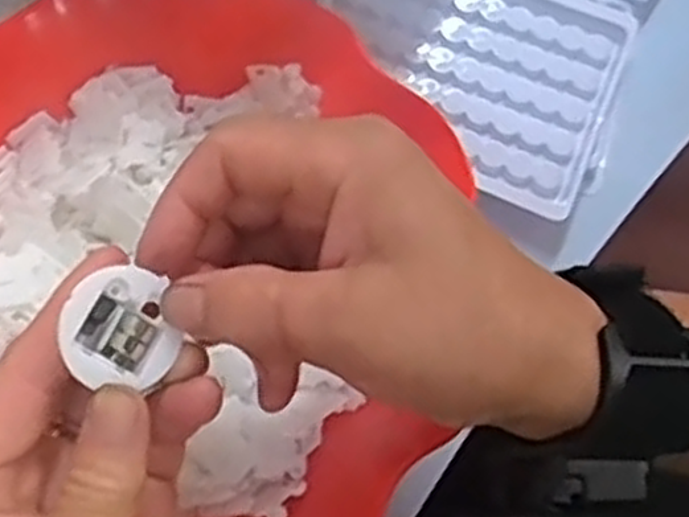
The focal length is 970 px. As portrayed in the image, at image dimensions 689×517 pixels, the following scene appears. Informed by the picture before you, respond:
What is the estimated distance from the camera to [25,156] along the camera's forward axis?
374mm

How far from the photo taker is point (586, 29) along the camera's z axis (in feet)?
1.316

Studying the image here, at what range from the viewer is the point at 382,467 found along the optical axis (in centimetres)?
32.2

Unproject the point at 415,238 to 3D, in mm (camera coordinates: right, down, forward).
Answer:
(18, -6, 242)

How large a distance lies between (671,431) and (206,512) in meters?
0.156

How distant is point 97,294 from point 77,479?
0.046 metres

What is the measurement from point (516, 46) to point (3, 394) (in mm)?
248

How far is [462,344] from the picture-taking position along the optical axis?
9.44 inches

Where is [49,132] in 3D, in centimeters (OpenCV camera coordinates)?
(-11.5, -5.0, 37.3)

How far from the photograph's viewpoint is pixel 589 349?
0.255 metres

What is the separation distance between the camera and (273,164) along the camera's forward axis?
0.829ft

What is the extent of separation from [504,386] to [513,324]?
1.5 centimetres

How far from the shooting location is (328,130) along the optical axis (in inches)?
9.94

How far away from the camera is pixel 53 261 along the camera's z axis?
35.7 cm

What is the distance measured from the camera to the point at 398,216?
24.4 cm

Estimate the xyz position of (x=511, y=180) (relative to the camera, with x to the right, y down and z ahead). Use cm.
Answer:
(6.7, -3.3, 38.8)
